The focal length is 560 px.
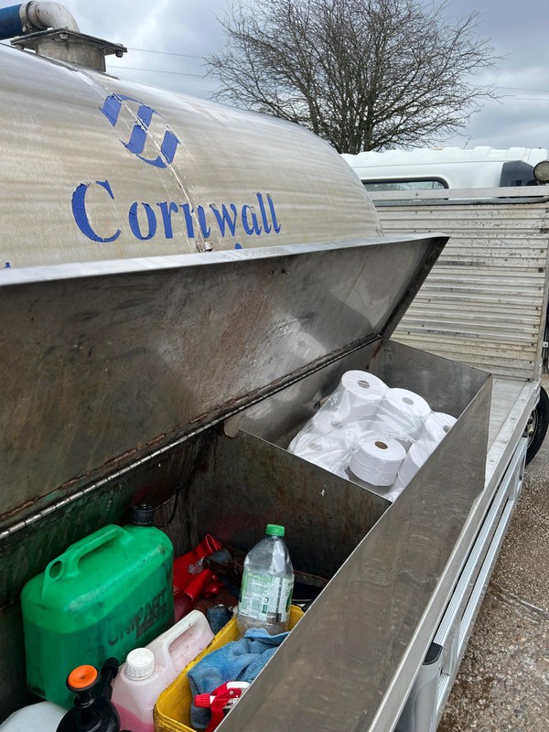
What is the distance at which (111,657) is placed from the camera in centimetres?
135

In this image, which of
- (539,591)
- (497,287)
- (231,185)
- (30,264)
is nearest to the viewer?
(30,264)

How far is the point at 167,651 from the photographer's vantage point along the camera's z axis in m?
1.40

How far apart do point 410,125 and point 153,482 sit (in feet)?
36.6

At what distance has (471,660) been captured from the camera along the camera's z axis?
97.7 inches

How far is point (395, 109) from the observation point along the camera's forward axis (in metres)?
11.1

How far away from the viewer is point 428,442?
2.24m

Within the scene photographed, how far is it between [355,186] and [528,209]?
58.8 inches

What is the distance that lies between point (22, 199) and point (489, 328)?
3.32 m

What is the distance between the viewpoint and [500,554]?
3277 millimetres

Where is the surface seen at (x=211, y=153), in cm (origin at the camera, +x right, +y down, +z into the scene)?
(-19, -64, 170)

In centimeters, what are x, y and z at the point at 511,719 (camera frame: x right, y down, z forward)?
(91, 136, 215)

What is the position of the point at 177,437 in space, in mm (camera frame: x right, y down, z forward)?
(-273, 203, 1587)

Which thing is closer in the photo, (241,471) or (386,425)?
(241,471)

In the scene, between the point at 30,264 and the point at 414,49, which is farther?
the point at 414,49

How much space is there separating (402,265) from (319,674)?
2.03 meters

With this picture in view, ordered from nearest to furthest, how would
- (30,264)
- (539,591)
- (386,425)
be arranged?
(30,264)
(386,425)
(539,591)

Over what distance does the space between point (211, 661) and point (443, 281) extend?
3.21m

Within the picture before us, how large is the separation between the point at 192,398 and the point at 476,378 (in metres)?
1.75

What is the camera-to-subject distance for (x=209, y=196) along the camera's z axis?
160 centimetres

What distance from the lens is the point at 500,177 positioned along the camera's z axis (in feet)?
16.6

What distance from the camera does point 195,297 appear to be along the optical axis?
1328mm

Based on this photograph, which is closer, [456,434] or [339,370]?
[456,434]
